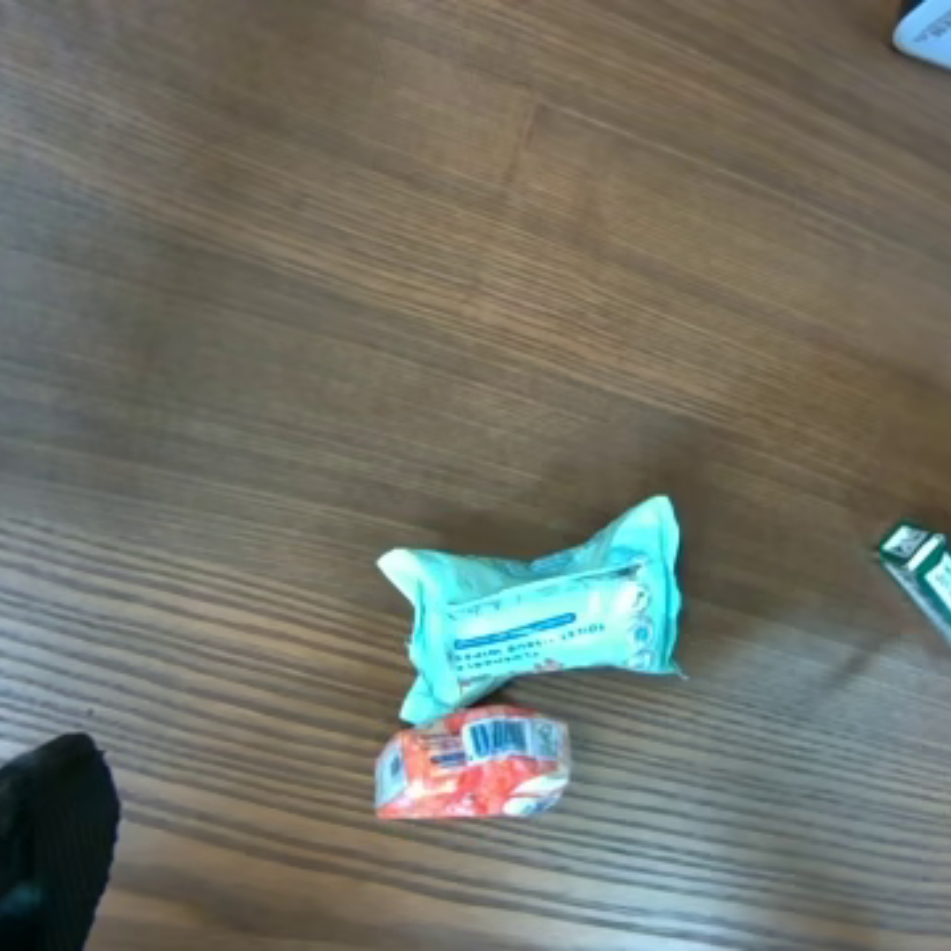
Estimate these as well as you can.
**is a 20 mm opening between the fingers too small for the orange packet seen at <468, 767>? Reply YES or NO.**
YES.

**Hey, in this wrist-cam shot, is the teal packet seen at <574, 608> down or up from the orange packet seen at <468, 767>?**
up

